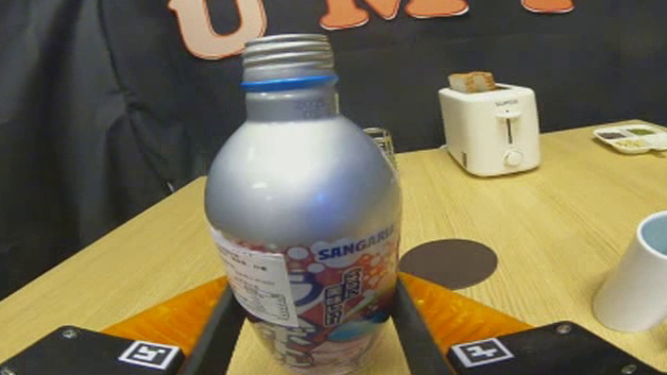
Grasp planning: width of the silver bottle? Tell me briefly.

57 millimeters, roughly.

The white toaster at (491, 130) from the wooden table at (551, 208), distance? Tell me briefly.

About 179 millimeters.

